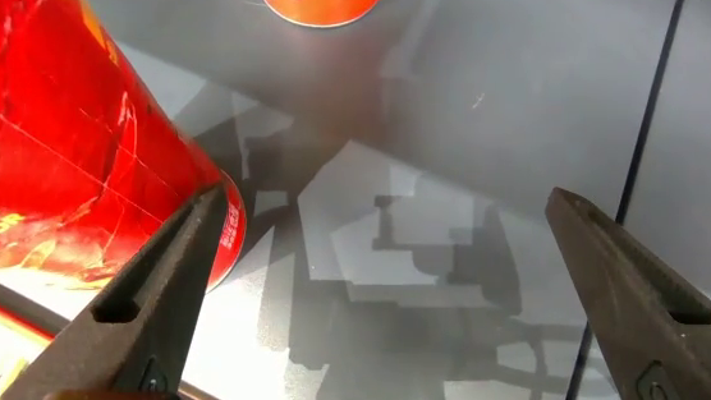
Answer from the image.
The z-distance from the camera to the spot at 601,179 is 20.6 cm.
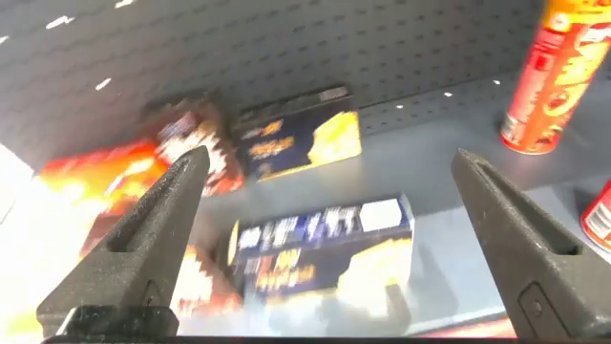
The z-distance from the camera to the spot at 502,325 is 29.0 cm.
